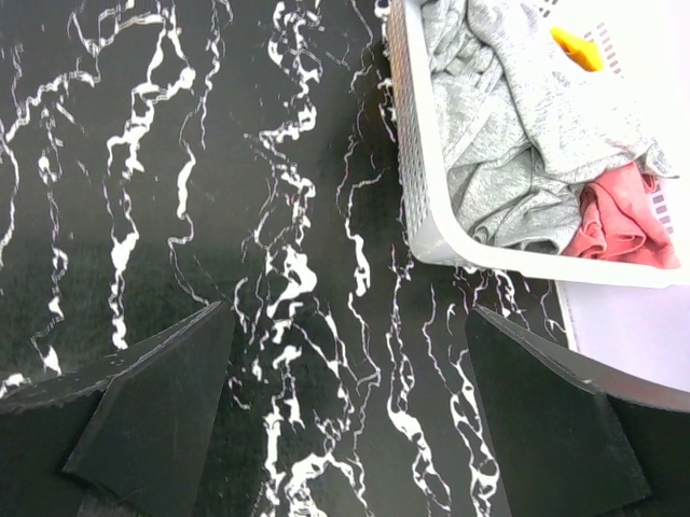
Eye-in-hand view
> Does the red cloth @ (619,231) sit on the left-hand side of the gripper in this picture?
Nope
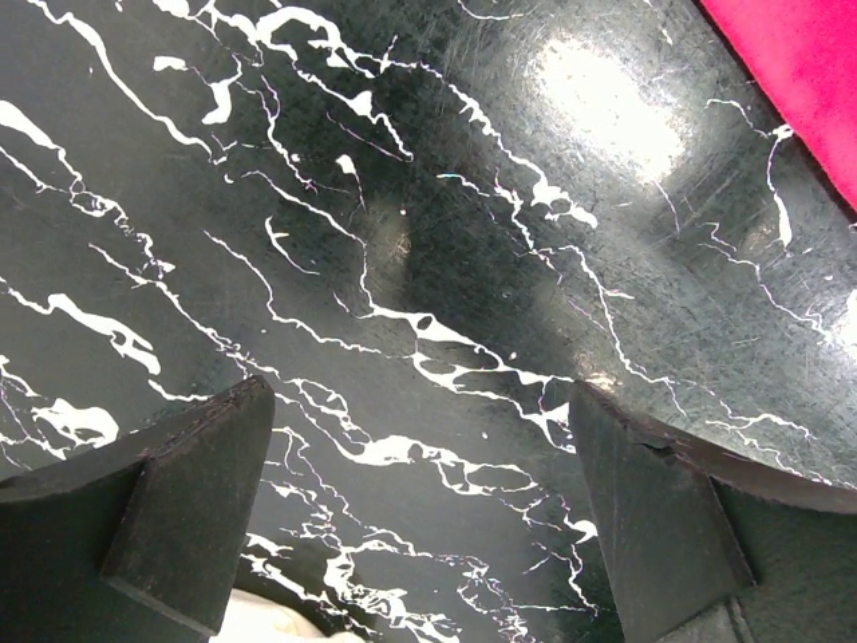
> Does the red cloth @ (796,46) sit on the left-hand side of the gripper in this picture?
Nope
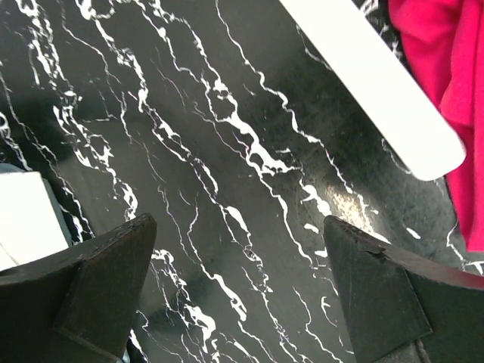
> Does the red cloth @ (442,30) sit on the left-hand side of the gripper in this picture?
Nope
